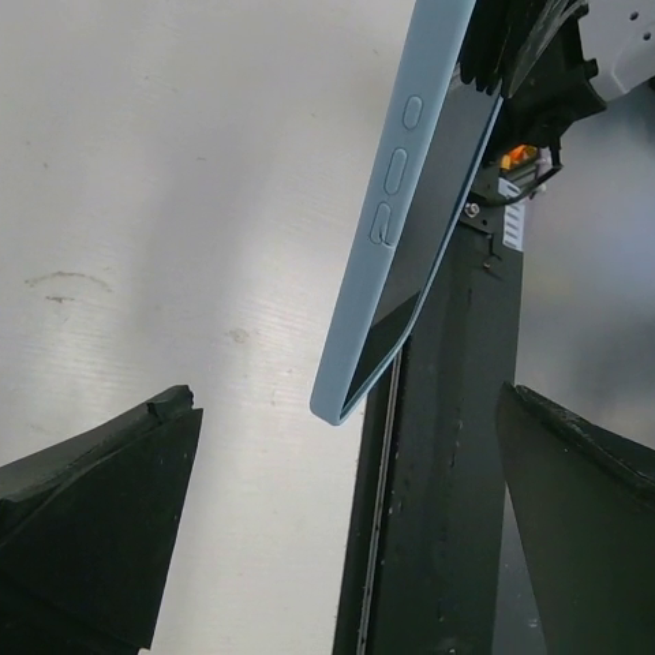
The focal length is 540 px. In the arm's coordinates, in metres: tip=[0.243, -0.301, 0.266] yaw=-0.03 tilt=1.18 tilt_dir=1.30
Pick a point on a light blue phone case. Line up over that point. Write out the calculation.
Light blue phone case: at (437, 30)
Spot straight below the gripper: (171, 434)
Gap right in the image ≈ -0.010 m, ignoring height (the point only appears right of the landing spot because of the viewpoint)
Gap up in the image ≈ 0.073 m
Image right, in the arm's axes = (cos(yaw), sin(yaw)) = (cos(-0.03), sin(-0.03)) = (1.000, -0.030)
Image up, in the arm's axes = (-sin(yaw), cos(yaw)) = (0.030, 1.000)
Move = gap right × image right + gap up × image up = -0.010 × (1.000, -0.030) + 0.073 × (0.030, 1.000) = (-0.008, 0.073) m
Target = tip + move = (0.243, -0.301) + (-0.008, 0.073) = (0.235, -0.228) m
Distance to move = √((-0.008)² + 0.073²) = 0.073 m
Lined up to begin with (within 0.02 m)? 0.073 ≥ 0.02, so no
